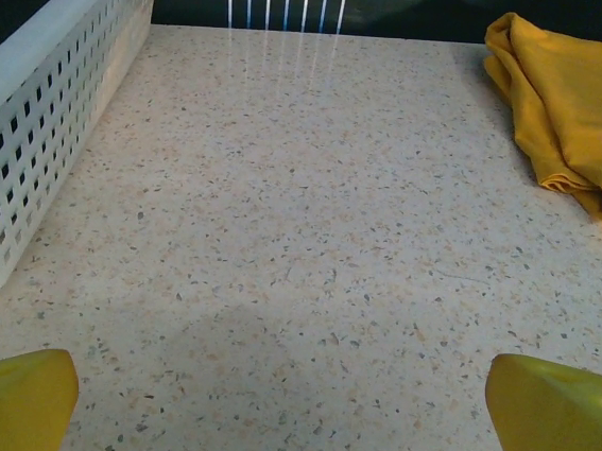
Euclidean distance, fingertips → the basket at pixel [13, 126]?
Around 13.6 cm to the basket.
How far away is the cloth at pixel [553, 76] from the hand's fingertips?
About 34.1 cm from the cloth.
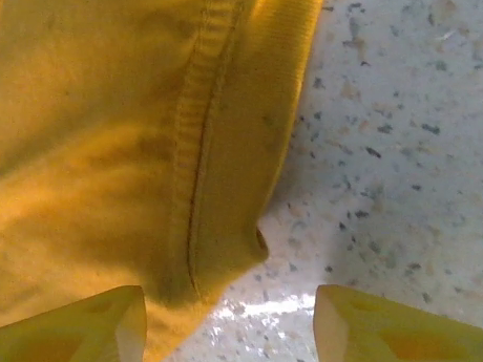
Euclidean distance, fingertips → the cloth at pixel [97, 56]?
Around 6.5 cm to the cloth.
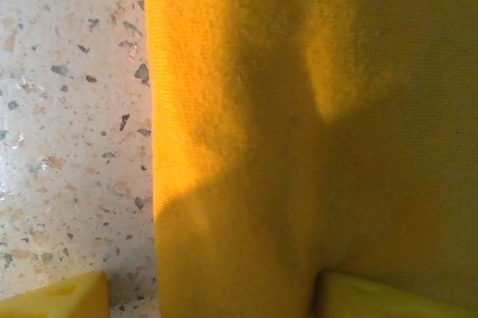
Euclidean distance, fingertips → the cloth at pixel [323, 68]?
Around 6.2 cm to the cloth.
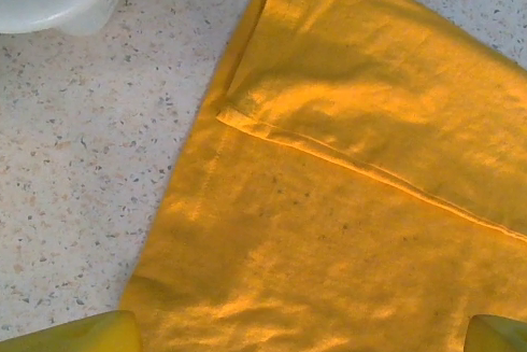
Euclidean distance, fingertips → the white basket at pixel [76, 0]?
Around 12.6 cm to the white basket at pixel [76, 0].
